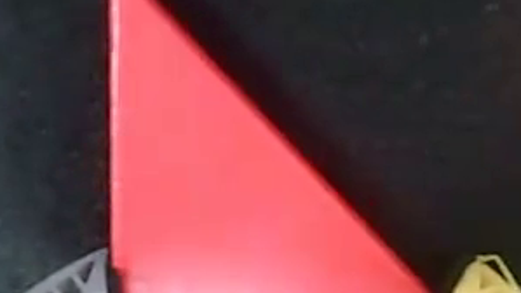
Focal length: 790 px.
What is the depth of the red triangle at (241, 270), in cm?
11.5
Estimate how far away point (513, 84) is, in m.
0.106
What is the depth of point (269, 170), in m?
0.111
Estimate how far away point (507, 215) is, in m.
0.113
